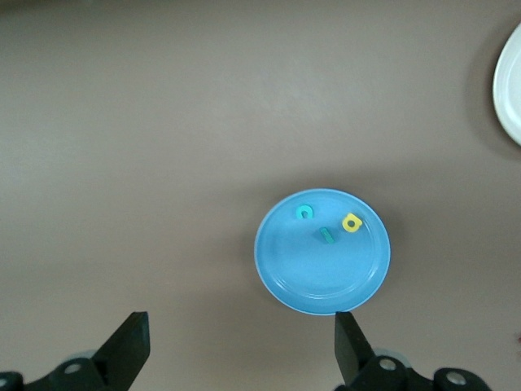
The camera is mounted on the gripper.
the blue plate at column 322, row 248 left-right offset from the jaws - 10cm to the right.
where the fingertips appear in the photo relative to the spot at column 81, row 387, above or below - Above.
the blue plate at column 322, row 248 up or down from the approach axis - Down.
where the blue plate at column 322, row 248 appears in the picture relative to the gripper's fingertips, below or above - Above.
